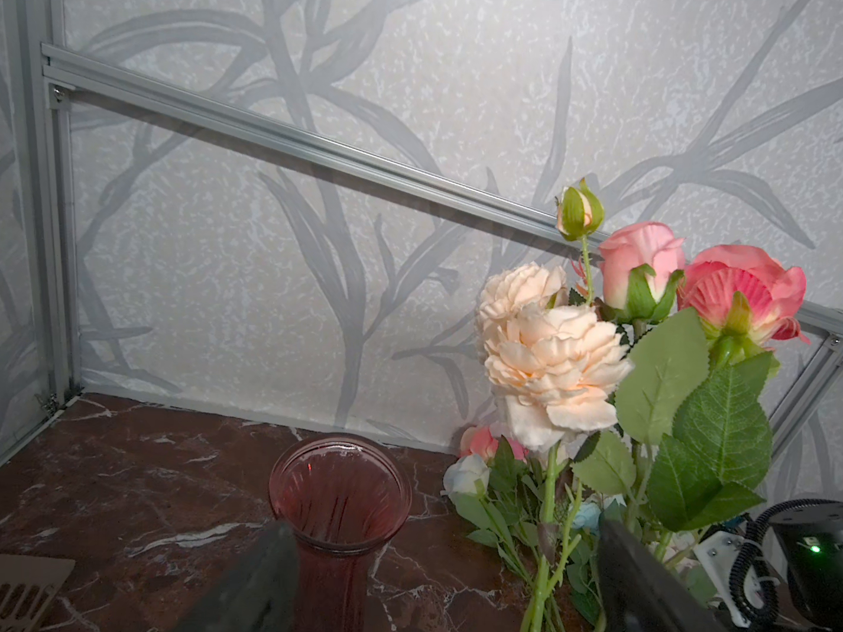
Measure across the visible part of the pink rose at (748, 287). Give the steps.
Actual size ≈ 5.3 cm
Opposite edges: (740, 334), (756, 248)
Apparent size = √((756 − 740)² + (334 − 248)²) = 87 px
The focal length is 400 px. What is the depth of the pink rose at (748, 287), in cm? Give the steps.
Distance = focal length × actual size / apparent size = 400 × 5.3 / 87 = 24.4 cm
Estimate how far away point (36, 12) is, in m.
0.409
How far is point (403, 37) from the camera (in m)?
0.476
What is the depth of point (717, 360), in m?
0.244
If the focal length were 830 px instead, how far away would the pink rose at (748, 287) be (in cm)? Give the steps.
Distance = focal length × actual size / apparent size = 830 × 5.3 / 87 = 50.6 cm
